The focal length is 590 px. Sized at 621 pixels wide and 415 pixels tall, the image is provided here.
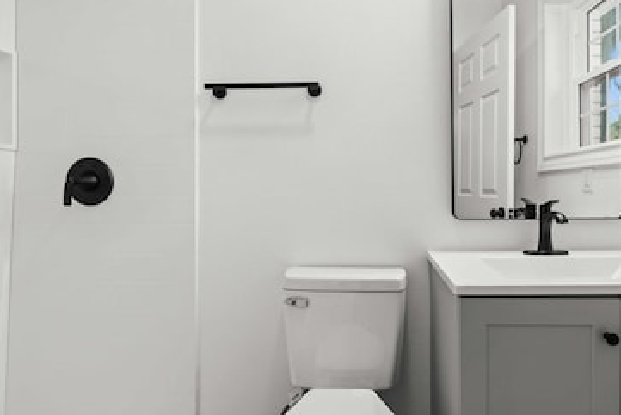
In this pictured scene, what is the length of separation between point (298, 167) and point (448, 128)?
0.53 metres

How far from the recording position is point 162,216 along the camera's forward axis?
2096 mm

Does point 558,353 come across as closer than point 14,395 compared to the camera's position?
Yes

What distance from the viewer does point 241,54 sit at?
2090 millimetres

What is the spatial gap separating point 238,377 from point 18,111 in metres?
1.20

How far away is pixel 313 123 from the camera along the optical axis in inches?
81.3

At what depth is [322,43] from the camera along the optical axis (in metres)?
2.06

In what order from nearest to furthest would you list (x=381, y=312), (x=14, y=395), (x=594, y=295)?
(x=594, y=295)
(x=381, y=312)
(x=14, y=395)

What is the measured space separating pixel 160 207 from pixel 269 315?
0.53 m

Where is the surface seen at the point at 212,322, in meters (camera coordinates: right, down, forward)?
(-0.34, 0.41, 2.09)

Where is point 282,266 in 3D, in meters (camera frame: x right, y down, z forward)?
(-0.09, 0.20, 2.06)

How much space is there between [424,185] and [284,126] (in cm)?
52

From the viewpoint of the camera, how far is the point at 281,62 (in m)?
2.08

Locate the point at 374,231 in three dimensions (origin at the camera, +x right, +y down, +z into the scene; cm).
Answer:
(22, 8, 203)

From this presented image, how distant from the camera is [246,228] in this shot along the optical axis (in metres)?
2.08

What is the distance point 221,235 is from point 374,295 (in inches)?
24.1

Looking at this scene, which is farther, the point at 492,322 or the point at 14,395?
the point at 14,395

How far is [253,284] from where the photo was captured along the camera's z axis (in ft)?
6.81

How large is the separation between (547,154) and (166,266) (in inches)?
53.1

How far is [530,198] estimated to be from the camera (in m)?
1.92

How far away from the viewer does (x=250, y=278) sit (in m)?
2.08

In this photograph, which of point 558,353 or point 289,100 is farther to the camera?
point 289,100

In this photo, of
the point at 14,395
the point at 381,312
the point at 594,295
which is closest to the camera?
the point at 594,295
